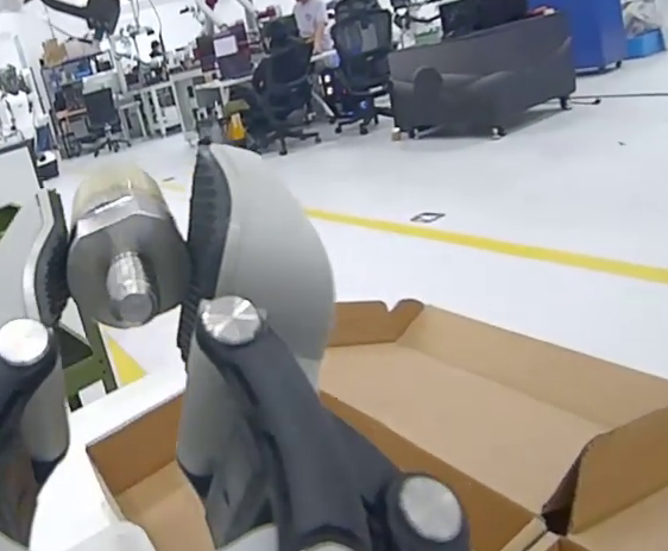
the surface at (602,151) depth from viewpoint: 3.1 metres
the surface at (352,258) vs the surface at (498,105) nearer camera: the surface at (352,258)
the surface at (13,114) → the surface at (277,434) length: 5.8 metres
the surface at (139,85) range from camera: 5.3 metres
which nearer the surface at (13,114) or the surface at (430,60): the surface at (430,60)
